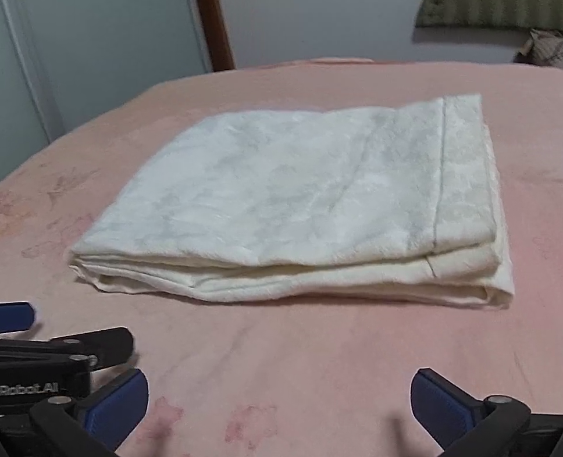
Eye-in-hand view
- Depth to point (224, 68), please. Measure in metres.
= 1.637
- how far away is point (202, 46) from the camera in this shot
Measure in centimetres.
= 158.1
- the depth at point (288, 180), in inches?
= 12.1
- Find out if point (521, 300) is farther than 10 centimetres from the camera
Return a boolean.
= True
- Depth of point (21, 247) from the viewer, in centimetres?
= 38.2
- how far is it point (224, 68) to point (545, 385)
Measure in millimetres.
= 1668
